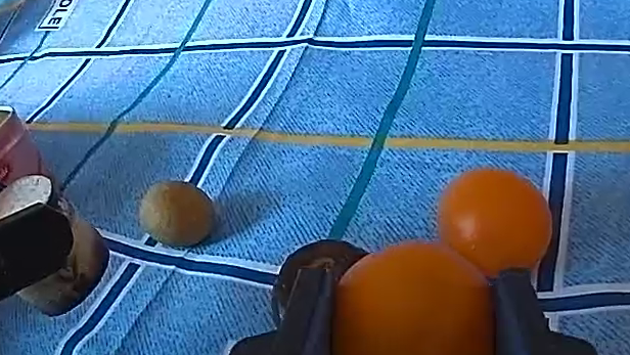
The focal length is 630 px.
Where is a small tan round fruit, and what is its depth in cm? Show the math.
Location: (175, 210)
Edge pixels: (176, 181), (176, 246)
Apparent size = 246 − 181 = 65 px
Physical size ≈ 2.5 cm
Depth = focal length × physical size ÷ apparent size = 630 × 2.5 ÷ 65 = 24.2 cm
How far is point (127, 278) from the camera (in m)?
0.222
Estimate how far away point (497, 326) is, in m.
0.107
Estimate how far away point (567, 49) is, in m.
0.306
